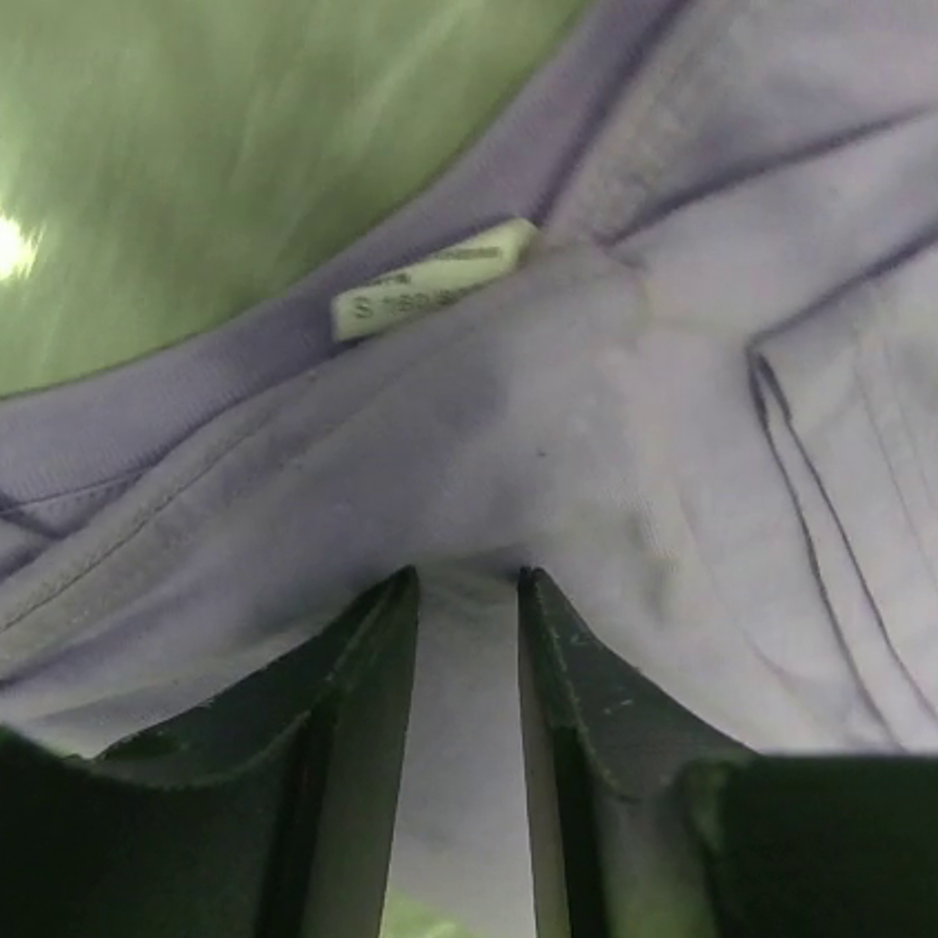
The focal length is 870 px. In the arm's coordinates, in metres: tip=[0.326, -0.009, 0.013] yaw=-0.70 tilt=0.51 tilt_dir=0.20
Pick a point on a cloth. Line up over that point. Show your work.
Cloth: at (834, 396)
Going straight down, the gripper lands at: (453, 566)
Gap right in the picture ≈ 0.076 m
Gap up in the picture ≈ 0.023 m
Picture right, in the arm's axes = (cos(yaw), sin(yaw)) = (cos(-0.70), sin(-0.70)) = (0.765, -0.644)
Picture up, in the arm's axes = (-sin(yaw), cos(yaw)) = (0.644, 0.765)
Move = gap right * picture right + gap up * picture up = 0.076 * (0.765, -0.644) + 0.023 * (0.644, 0.765) = (0.073, -0.031) m
New position = tip + move = (0.326, -0.009) + (0.073, -0.031) = (0.399, -0.040) m
Distance to move = sqrt(0.073^2 + (-0.031)^2) = 0.079 m
Lined up to begin with (within 0.02 m)? 0.079 >= 0.02, so no
